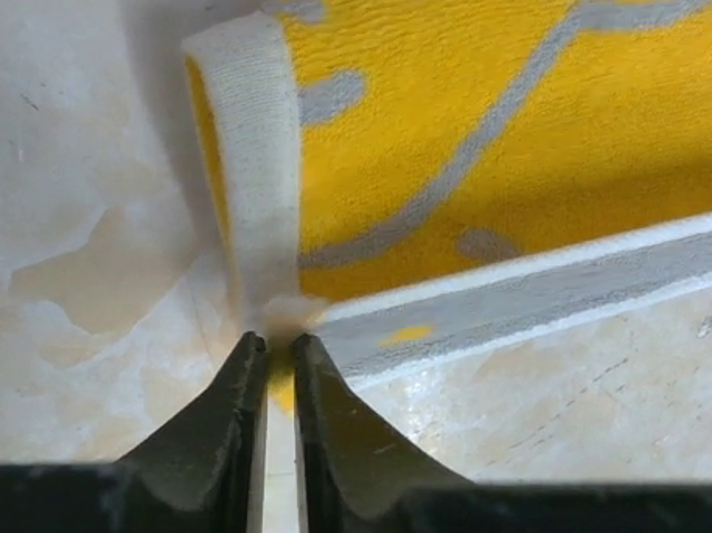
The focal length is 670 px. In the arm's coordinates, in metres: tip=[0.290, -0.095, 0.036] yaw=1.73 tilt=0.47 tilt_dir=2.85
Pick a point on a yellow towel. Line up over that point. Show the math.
Yellow towel: pixel (546, 87)
Spot straight below the gripper: (268, 324)
Offset right in the picture ~ 0.066 m
Offset up in the picture ~ 0.052 m
Picture right, in the arm's axes = (cos(yaw), sin(yaw)) = (cos(1.73), sin(1.73)) = (-0.159, 0.987)
Picture up, in the arm's axes = (-sin(yaw), cos(yaw)) = (-0.987, -0.159)
Move = offset right * picture right + offset up * picture up = 0.066 * (-0.159, 0.987) + 0.052 * (-0.987, -0.159) = (-0.062, 0.057) m
Target = tip + move = (0.290, -0.095) + (-0.062, 0.057) = (0.228, -0.038) m
Distance to move = sqrt((-0.062)**2 + 0.057**2) = 0.084 m
Lined up already (within 0.02 m)? 0.084 >= 0.02, so no
